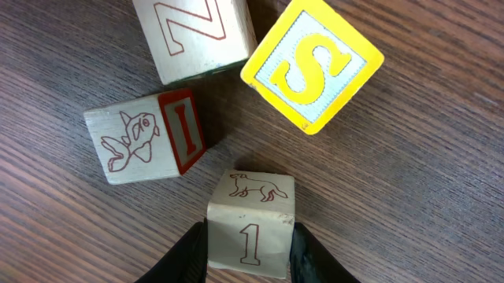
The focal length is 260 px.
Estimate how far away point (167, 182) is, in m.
0.13
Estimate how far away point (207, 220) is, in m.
0.09
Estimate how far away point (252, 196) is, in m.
0.10
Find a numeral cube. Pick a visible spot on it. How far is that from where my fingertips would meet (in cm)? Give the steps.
Where the fingertips would meet: pixel (249, 234), depth ≈ 9.5 cm
Numeral cube: pixel (250, 205), depth ≈ 8.9 cm
Forward = object depth - fingertip depth = 8.9 - 9.5 = -0.6 cm
Right of the fingertips ≈ 0.1 cm
Down from the fingertips ≈ -1.2 cm
Straight-line distance = √(forward² + right² + down²) = √((-0.6)² + 0.1² + (-1.2)²) = 1.3 cm
